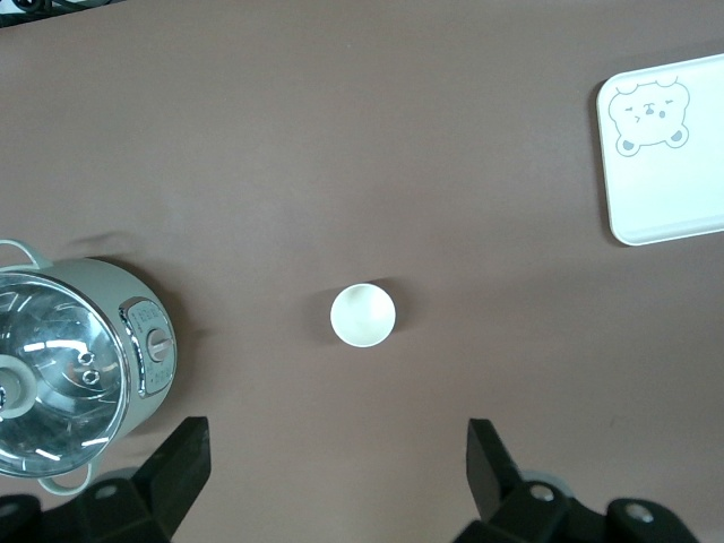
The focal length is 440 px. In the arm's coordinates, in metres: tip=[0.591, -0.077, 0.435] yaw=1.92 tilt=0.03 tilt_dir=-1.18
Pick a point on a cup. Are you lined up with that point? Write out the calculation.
Cup: at (363, 310)
Spot straight below the gripper: (367, 297)
Gap right in the picture ~ -0.005 m
Gap up in the picture ~ -0.017 m
Picture right, in the arm's axes = (cos(yaw), sin(yaw)) = (cos(1.92), sin(1.92)) = (-0.342, 0.940)
Picture up, in the arm's axes = (-sin(yaw), cos(yaw)) = (-0.940, -0.342)
Move = gap right * picture right + gap up * picture up = -0.005 * (-0.342, 0.940) + (-0.017) * (-0.940, -0.342) = (0.018, 0.001) m
Goal = tip + move = (0.591, -0.077) + (0.018, 0.001) = (0.609, -0.076) m
Length of the move = sqrt(0.018**2 + 0.001**2) = 0.018 m
Lined up (within 0.02 m)? 0.018 < 0.02, so yes
